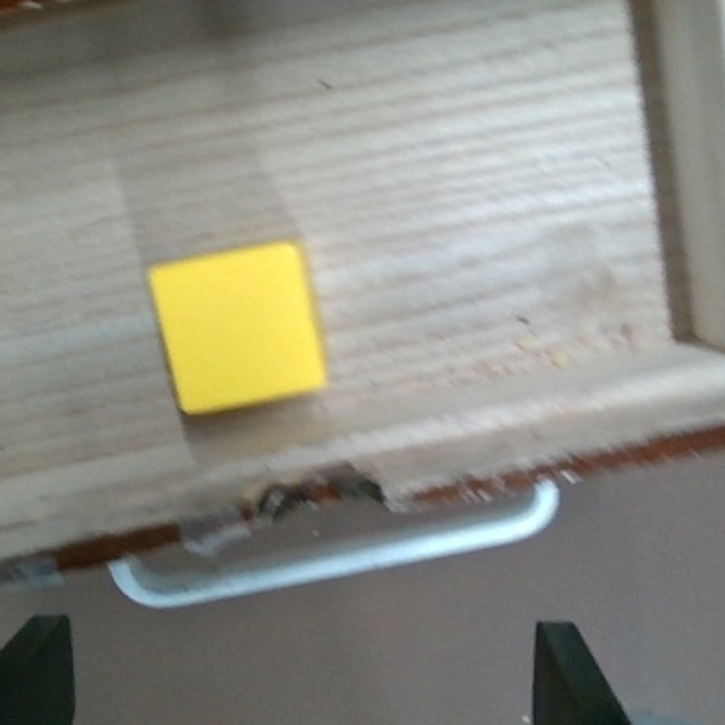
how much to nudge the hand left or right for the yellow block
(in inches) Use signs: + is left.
1
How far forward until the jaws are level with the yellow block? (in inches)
4
